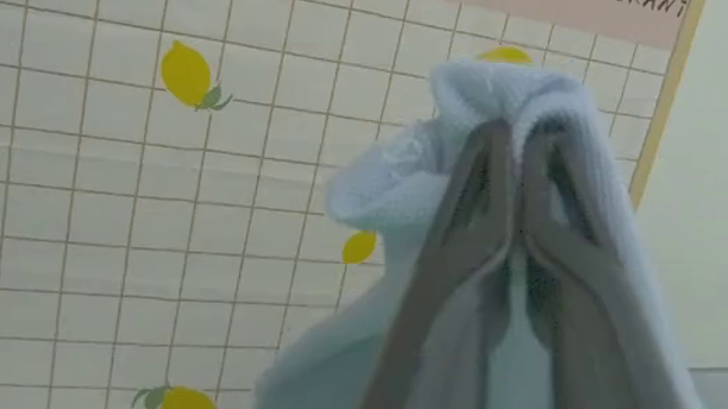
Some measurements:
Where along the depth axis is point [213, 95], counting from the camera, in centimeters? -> 61.8cm.
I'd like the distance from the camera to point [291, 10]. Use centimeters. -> 59.2cm.
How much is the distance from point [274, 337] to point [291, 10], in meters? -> 0.331m.
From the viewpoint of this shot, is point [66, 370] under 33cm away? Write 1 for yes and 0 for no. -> 0
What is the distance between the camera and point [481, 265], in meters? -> 0.079m.
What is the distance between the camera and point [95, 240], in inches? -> 26.1in.
